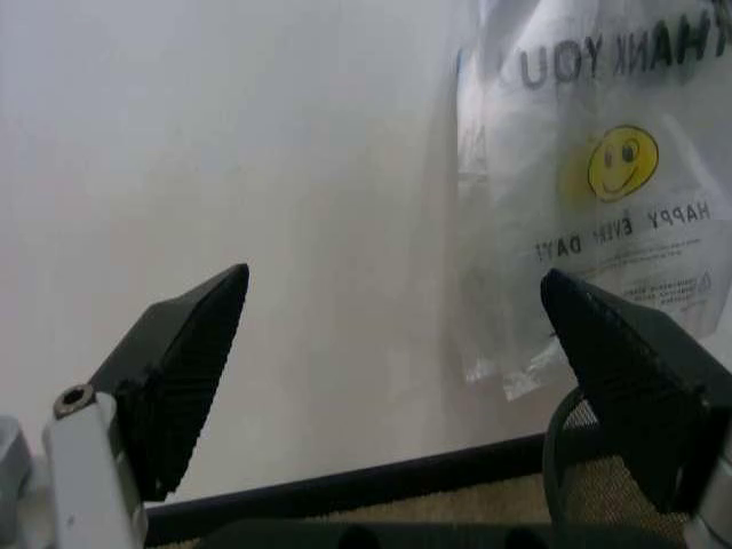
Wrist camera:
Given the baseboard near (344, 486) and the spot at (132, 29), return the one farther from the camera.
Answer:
the baseboard near (344, 486)
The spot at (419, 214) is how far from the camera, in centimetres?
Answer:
43.5 centimeters
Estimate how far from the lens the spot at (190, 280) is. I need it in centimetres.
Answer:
42.6 centimeters
